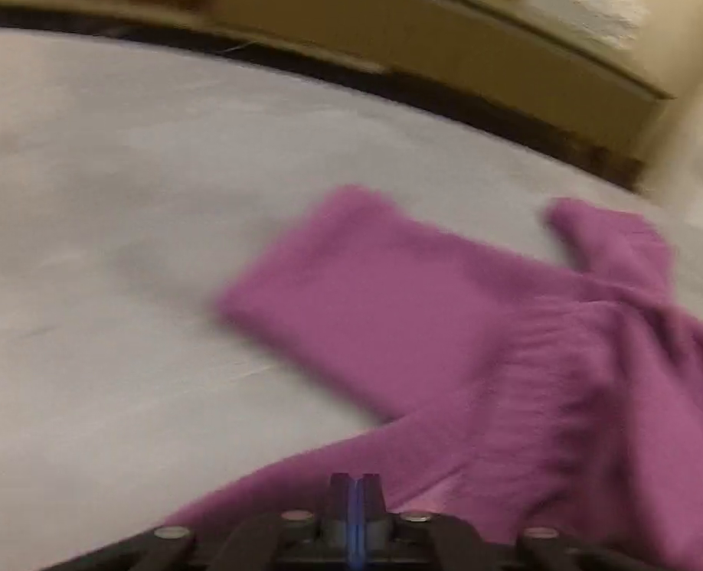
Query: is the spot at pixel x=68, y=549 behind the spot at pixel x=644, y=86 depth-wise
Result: nope
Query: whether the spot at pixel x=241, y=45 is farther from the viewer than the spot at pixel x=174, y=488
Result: yep
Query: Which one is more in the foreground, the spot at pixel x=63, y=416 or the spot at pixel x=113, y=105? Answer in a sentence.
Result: Weighing the spot at pixel x=63, y=416 against the spot at pixel x=113, y=105 for camera distance, the nearer is the spot at pixel x=63, y=416.
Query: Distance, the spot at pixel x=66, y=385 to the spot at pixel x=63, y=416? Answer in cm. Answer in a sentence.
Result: In the real scene, the spot at pixel x=66, y=385 and the spot at pixel x=63, y=416 are separated by 1.2 centimetres, point to point.
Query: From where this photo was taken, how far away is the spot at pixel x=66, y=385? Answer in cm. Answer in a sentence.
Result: The range from the camera to the spot at pixel x=66, y=385 is 17.1 centimetres.
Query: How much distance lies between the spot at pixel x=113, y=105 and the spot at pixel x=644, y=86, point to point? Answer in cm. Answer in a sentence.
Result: The spot at pixel x=113, y=105 and the spot at pixel x=644, y=86 are 143.6 centimetres apart.
